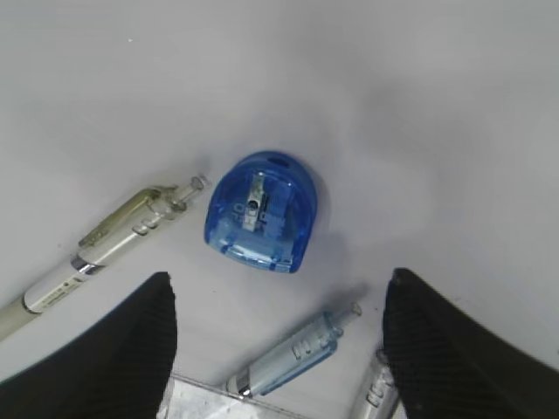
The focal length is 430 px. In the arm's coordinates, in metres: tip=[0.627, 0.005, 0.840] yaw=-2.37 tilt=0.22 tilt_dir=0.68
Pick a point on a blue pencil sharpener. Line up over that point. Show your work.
Blue pencil sharpener: pixel (260, 213)
Where the gripper would land: (293, 235)
Gap right in the picture ≈ -0.012 m
Gap up in the picture ≈ 0.006 m
Picture right, in the arm's axes = (cos(yaw), sin(yaw)) = (cos(-2.37), sin(-2.37)) = (-0.717, -0.697)
Picture up, in the arm's axes = (-sin(yaw), cos(yaw)) = (0.697, -0.717)
Move = gap right · picture right + gap up · picture up = -0.012 · (-0.717, -0.697) + 0.006 · (0.697, -0.717) = (0.013, 0.004) m
Target = tip + move = (0.627, 0.005) + (0.013, 0.004) = (0.640, 0.009) m
Length of the move = √(0.013² + 0.004²) = 0.014 m
Lined up already (within 0.02 m)? 0.014 < 0.02, so yes
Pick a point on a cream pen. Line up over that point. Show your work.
Cream pen: pixel (106, 253)
Where the gripper would land: (293, 235)
Gap right in the picture ≈ -0.075 m
Gap up in the picture ≈ -0.018 m
Picture right, in the arm's axes = (cos(yaw), sin(yaw)) = (cos(-2.37), sin(-2.37)) = (-0.717, -0.697)
Picture up, in the arm's axes = (-sin(yaw), cos(yaw)) = (0.697, -0.717)
Move = gap right · picture right + gap up · picture up = -0.075 · (-0.717, -0.697) + (-0.018) · (0.697, -0.717) = (0.041, 0.065) m
Target = tip + move = (0.627, 0.005) + (0.041, 0.065) = (0.668, 0.070) m
Length of the move = √(0.041² + 0.065²) = 0.077 m
Lined up already (within 0.02 m)? 0.077 ≥ 0.02, so no
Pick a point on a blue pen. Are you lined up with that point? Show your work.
Blue pen: pixel (292, 353)
Where the gripper would land: (293, 235)
Gap right in the picture ≈ 0.000 m
Gap up in the picture ≈ -0.053 m
Picture right, in the arm's axes = (cos(yaw), sin(yaw)) = (cos(-2.37), sin(-2.37)) = (-0.717, -0.697)
Picture up, in the arm's axes = (-sin(yaw), cos(yaw)) = (0.697, -0.717)
Move = gap right · picture right + gap up · picture up = 0.000 · (-0.717, -0.697) + (-0.053) · (0.697, -0.717) = (-0.037, 0.038) m
Target = tip + move = (0.627, 0.005) + (-0.037, 0.038) = (0.590, 0.043) m
Length of the move = √((-0.037)² + 0.038²) = 0.053 m
Lined up (within 0.02 m)? 0.053 ≥ 0.02, so no
